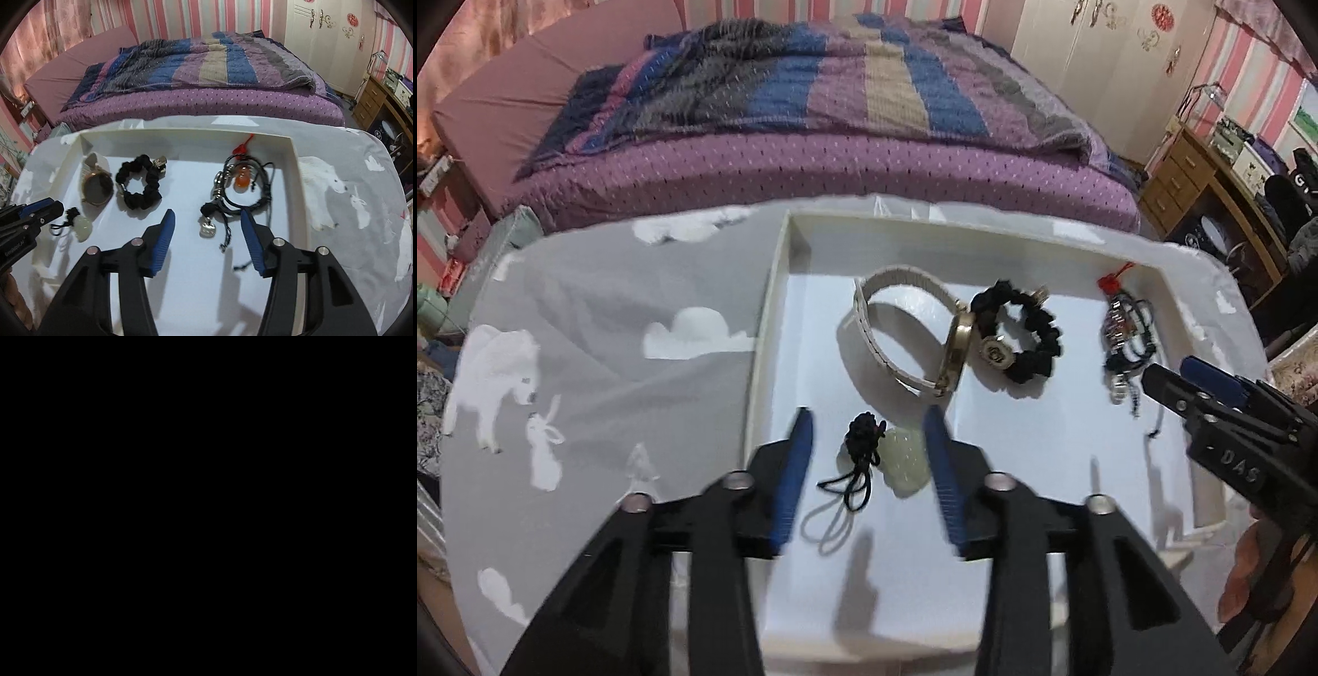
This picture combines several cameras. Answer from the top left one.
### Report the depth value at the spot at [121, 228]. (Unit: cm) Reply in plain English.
Relative to the camera, the spot at [121, 228] sits at a depth of 15.3 cm.

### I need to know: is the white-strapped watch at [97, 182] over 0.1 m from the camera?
Yes

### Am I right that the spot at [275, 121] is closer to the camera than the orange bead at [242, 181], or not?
No

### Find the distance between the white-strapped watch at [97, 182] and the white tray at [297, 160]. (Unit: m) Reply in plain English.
In the real scene, the white-strapped watch at [97, 182] and the white tray at [297, 160] are separated by 0.225 m, point to point.

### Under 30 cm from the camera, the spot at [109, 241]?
Yes

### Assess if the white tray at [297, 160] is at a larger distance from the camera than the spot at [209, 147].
No

